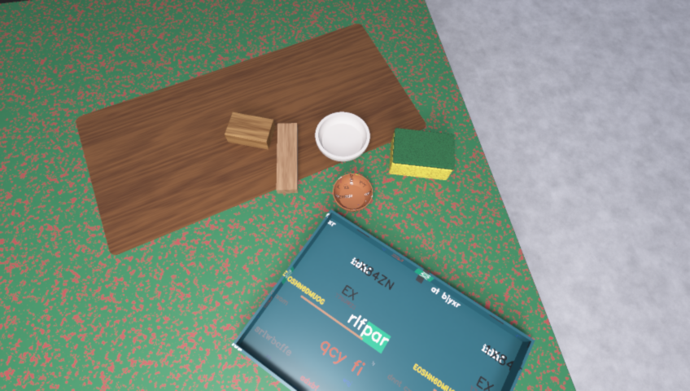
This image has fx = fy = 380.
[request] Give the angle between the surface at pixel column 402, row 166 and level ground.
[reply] Roughly 88 deg
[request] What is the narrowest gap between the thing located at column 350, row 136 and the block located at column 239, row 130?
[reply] Roughly 65 mm
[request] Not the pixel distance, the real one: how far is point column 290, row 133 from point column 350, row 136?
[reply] Roughly 90 mm
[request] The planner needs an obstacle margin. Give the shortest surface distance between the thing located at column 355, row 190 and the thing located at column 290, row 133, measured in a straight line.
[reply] Roughly 50 mm
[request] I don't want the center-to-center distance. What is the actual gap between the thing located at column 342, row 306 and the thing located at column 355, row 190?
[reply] Roughly 13 mm
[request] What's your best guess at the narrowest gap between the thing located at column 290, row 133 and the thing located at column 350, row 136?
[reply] Roughly 28 mm
